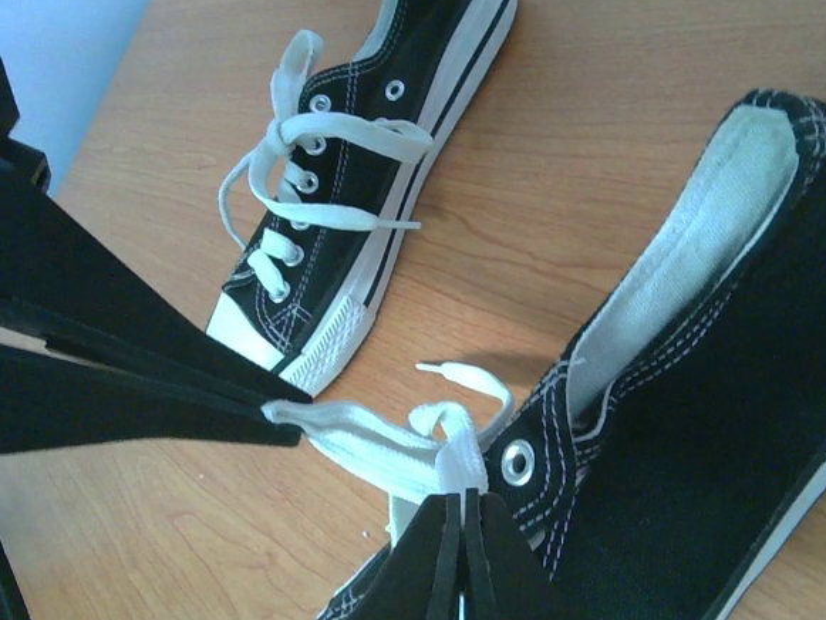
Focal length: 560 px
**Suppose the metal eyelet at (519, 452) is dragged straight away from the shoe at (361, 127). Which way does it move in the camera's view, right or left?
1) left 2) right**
2) right

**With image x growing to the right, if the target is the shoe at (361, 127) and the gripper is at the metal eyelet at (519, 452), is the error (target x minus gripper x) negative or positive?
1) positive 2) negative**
2) negative

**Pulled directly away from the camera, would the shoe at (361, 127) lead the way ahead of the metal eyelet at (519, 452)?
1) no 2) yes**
2) yes

